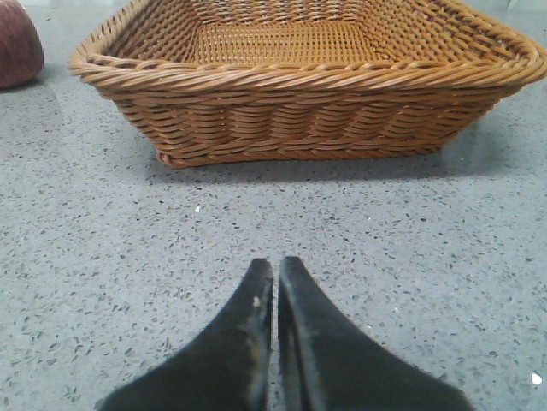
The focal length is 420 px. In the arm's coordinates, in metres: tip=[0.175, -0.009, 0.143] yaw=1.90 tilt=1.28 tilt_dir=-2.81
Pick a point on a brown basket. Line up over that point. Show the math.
Brown basket: pixel (225, 80)
Going straight down, the gripper lands at: (267, 384)
Error right in the image ≈ -0.023 m
Error up in the image ≈ 0.103 m
Image right, in the arm's axes = (cos(yaw), sin(yaw)) = (cos(1.90), sin(1.90)) = (-0.323, 0.946)
Image up, in the arm's axes = (-sin(yaw), cos(yaw)) = (-0.946, -0.323)
Move = error right × image right + error up × image up = -0.023 × (-0.323, 0.946) + 0.103 × (-0.946, -0.323) = (-0.090, -0.055) m
Target = tip + move = (0.175, -0.009) + (-0.090, -0.055) = (0.085, -0.064) m
Distance to move = √((-0.090)² + (-0.055)²) = 0.105 m
Lined up to begin with (within 0.02 m)? 0.105 ≥ 0.02, so no
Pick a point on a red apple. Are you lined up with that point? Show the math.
Red apple: pixel (21, 53)
Going straight down, the gripper lands at: (267, 384)
Error right in the image ≈ -0.196 m
Error up in the image ≈ 0.253 m
Image right, in the arm's axes = (cos(yaw), sin(yaw)) = (cos(1.90), sin(1.90)) = (-0.323, 0.946)
Image up, in the arm's axes = (-sin(yaw), cos(yaw)) = (-0.946, -0.323)
Move = error right × image right + error up × image up = -0.196 × (-0.323, 0.946) + 0.253 × (-0.946, -0.323) = (-0.176, -0.267) m
Target = tip + move = (0.175, -0.009) + (-0.176, -0.267) = (-0.001, -0.276) m
Distance to move = √((-0.176)² + (-0.267)²) = 0.320 m
Lined up (within 0.02 m)? 0.320 ≥ 0.02, so no
